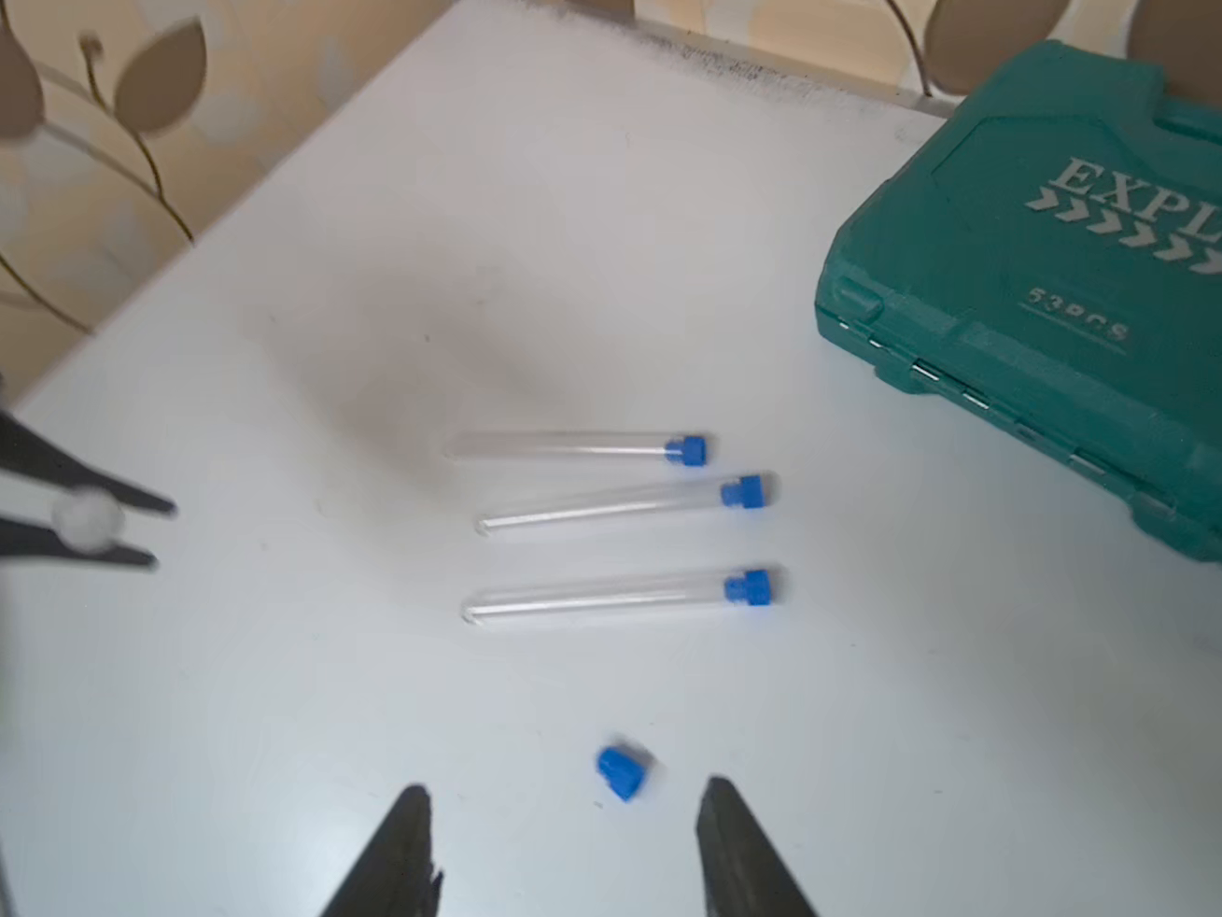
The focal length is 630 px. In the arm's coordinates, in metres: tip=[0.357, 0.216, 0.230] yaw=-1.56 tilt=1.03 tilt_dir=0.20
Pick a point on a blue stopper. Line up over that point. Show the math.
Blue stopper: pixel (751, 586)
Where the gripper would land: (704, 855)
Error right in the picture ≈ 0.036 m
Error up in the picture ≈ 0.109 m
Picture right, in the arm's axes = (cos(yaw), sin(yaw)) = (cos(-1.56), sin(-1.56)) = (0.011, -1.000)
Picture up, in the arm's axes = (-sin(yaw), cos(yaw)) = (1.000, 0.011)
Move = error right × picture right + error up × picture up = 0.036 × (0.011, -1.000) + 0.109 × (1.000, 0.011) = (0.109, -0.035) m
Target = tip + move = (0.357, 0.216) + (0.109, -0.035) = (0.466, 0.181) m
Distance to move = √(0.109² + (-0.035)²) = 0.114 m
Already lined up (within 0.02 m)? 0.114 ≥ 0.02, so no
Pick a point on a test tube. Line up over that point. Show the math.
Test tube: pixel (744, 489)
Where the gripper would land: (704, 855)
Error right in the picture ≈ 0.041 m
Error up in the picture ≈ 0.160 m
Picture right, in the arm's axes = (cos(yaw), sin(yaw)) = (cos(-1.56), sin(-1.56)) = (0.011, -1.000)
Picture up, in the arm's axes = (-sin(yaw), cos(yaw)) = (1.000, 0.011)
Move = error right × picture right + error up × picture up = 0.041 × (0.011, -1.000) + 0.160 × (1.000, 0.011) = (0.160, -0.039) m
Target = tip + move = (0.357, 0.216) + (0.160, -0.039) = (0.517, 0.177) m
Distance to move = √(0.160² + (-0.039)²) = 0.165 m
Already lined up (within 0.02 m)? 0.165 ≥ 0.02, so no
